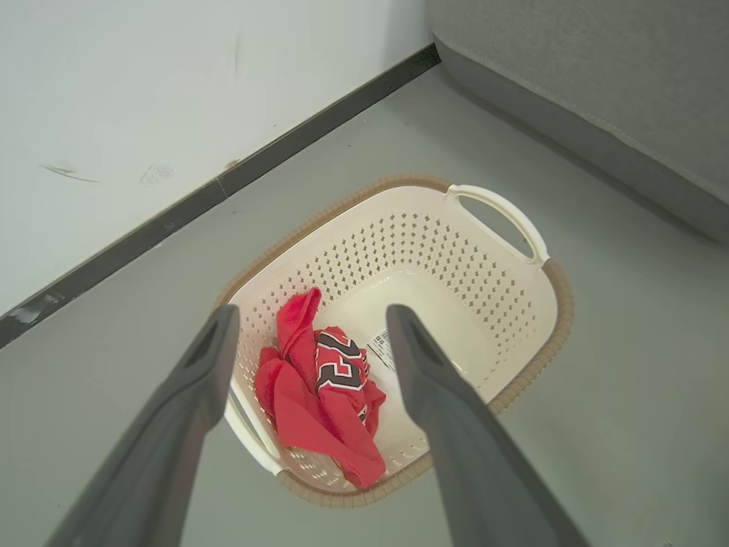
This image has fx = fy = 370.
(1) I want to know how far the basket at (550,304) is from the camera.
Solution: Roughly 0.341m.
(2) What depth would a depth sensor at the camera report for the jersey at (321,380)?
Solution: Roughly 0.357m.
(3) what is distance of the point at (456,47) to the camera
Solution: Roughly 0.545m.
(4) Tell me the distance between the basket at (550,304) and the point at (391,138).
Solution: Roughly 0.430m.
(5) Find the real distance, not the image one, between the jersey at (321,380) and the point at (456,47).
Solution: Roughly 0.502m.
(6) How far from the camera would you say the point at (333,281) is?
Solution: Roughly 0.469m.
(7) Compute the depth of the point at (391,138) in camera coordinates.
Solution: Roughly 0.660m.
